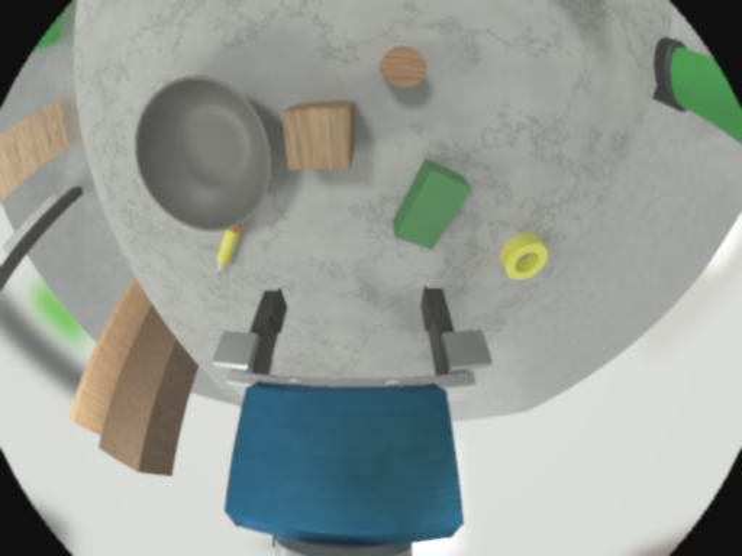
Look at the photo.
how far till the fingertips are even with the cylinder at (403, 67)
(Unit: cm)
8.8 cm
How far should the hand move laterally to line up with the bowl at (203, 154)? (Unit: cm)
left: 13.9 cm
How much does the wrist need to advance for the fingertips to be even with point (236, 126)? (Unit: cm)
11.3 cm
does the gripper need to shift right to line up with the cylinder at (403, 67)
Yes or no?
yes
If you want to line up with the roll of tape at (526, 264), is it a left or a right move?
right
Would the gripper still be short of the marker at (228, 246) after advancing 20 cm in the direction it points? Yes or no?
no
